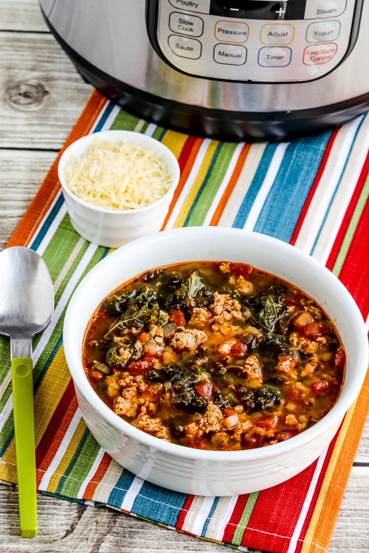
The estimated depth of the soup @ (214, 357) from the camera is 55.2 centimetres.
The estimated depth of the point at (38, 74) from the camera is 77.1 centimetres.
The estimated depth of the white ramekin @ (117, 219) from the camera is 63.3 centimetres.
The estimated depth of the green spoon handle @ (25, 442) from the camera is 54.0 centimetres.
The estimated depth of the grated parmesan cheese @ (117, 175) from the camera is 64.7 centimetres.
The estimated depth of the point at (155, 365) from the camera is 54.7 centimetres.
